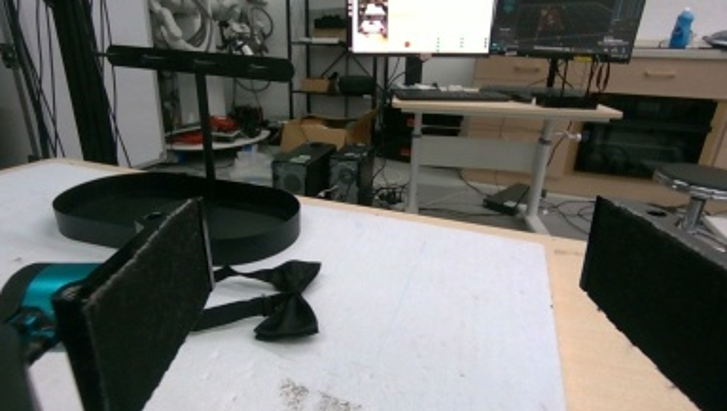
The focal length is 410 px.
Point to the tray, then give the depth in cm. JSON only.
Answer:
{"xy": [237, 243], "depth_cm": 39.0}

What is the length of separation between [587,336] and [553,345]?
0.117 feet

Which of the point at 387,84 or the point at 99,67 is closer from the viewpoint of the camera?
the point at 99,67

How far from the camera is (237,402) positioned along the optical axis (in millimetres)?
248

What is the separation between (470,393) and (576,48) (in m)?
1.761

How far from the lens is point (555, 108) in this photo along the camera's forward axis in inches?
56.69

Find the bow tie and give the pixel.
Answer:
[277,303]

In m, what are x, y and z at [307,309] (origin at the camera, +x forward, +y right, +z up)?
(0.319, -0.044, -0.081)

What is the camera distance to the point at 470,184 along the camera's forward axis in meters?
2.676

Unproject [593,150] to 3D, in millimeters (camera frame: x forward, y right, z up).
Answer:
(2436, 1347, 323)

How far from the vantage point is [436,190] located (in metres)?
2.550

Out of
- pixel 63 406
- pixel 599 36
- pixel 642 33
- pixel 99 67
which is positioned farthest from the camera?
pixel 642 33

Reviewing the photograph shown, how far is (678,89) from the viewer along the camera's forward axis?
84.02 inches

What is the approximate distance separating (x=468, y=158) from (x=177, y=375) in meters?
1.835

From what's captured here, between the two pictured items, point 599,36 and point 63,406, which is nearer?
point 63,406

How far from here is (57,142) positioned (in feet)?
4.297

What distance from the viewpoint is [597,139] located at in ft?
7.894

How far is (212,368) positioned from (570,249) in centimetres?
38.9

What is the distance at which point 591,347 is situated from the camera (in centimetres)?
31.2
